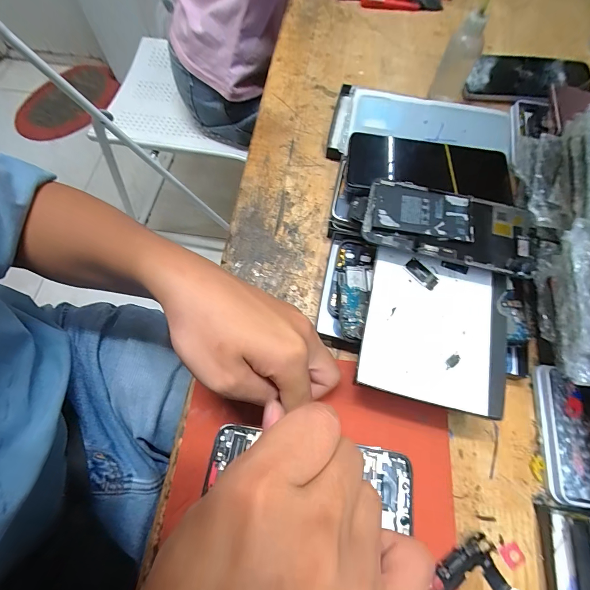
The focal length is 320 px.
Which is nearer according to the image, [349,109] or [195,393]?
[195,393]

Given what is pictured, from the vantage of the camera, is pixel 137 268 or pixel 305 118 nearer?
pixel 137 268

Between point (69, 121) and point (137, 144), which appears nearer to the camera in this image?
point (137, 144)

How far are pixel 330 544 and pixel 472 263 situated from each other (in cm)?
23.2

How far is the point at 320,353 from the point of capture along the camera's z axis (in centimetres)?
23.1

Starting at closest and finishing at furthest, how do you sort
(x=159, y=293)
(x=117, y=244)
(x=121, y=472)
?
1. (x=159, y=293)
2. (x=117, y=244)
3. (x=121, y=472)

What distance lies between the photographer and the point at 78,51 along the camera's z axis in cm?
115.8

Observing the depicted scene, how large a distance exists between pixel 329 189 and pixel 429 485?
27.8cm

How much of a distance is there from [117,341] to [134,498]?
18.1 cm

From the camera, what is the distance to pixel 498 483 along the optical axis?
24.6cm

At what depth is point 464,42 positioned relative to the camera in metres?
0.308

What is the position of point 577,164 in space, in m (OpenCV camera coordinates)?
(0.212, -0.098, 0.244)

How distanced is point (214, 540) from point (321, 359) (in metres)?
0.139

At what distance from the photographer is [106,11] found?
100.0 cm

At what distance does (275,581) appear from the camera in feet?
0.322

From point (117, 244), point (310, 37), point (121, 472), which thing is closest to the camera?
point (117, 244)

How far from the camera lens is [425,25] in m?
0.419

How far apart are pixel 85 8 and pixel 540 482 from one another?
5.104ft

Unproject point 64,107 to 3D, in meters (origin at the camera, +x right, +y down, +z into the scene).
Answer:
(-0.844, -0.686, 1.190)

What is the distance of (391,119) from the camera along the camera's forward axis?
1.121ft

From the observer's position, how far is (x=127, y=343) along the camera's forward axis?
15.12 inches

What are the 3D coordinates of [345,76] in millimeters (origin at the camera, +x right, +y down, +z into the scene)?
(62, -269, 399)

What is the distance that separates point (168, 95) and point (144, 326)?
63.7 cm
